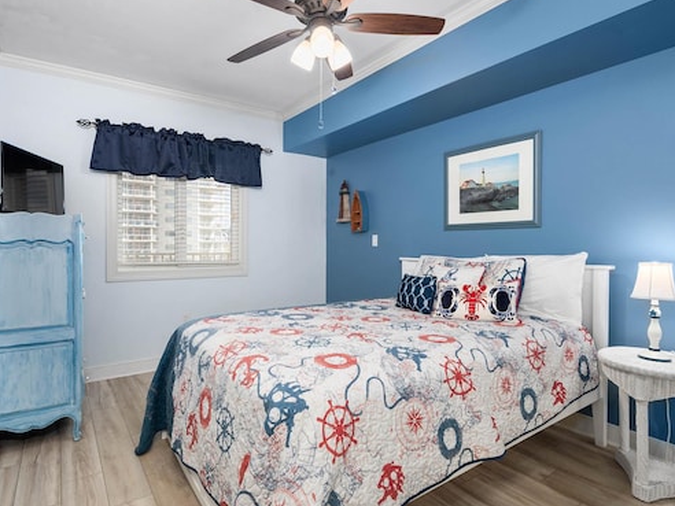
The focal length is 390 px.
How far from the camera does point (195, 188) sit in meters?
3.80

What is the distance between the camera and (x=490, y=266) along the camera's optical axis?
2.54 m

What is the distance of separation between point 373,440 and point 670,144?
227 cm

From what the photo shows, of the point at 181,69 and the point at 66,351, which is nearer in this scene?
the point at 66,351

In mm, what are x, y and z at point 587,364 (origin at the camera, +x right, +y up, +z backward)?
(1400, -622, -2231)

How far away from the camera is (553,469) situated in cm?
207

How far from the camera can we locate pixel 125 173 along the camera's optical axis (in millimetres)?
3423

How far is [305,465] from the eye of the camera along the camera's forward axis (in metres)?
1.12

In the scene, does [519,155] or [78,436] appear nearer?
[78,436]

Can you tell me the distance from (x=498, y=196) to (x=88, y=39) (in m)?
3.18

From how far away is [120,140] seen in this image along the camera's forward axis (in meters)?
3.33

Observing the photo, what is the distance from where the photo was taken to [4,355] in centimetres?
211

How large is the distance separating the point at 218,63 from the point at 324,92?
99 centimetres

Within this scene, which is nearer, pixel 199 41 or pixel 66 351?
pixel 66 351

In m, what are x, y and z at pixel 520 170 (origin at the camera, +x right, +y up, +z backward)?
(1.31, 0.59, -2.84)

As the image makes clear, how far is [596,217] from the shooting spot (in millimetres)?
2482

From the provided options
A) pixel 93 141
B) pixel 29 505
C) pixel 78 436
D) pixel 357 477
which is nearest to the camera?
pixel 357 477

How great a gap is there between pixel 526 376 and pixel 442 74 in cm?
193

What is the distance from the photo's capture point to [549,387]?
1977mm

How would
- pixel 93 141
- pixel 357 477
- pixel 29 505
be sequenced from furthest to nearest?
pixel 93 141, pixel 29 505, pixel 357 477

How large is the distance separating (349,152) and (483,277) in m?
2.42

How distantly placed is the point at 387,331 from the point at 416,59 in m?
1.99

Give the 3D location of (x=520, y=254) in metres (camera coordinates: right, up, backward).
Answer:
(1.33, -0.01, -2.88)
